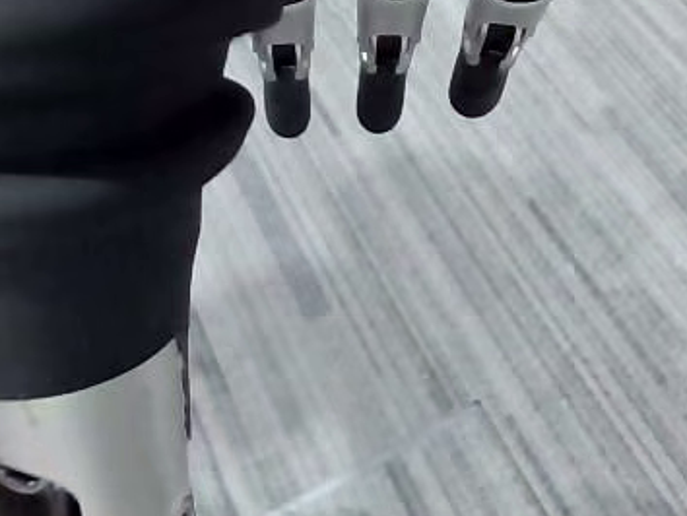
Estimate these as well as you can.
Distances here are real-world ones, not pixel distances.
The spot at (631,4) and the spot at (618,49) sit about 7.2 cm from each other.
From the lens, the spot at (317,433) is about 55.4 cm away.
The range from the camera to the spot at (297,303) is 60.3 cm.
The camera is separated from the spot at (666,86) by 67.2 cm.
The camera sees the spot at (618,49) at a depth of 69.4 cm.
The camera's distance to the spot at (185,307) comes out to 6.9 cm.
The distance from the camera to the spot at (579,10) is 72.0 cm.
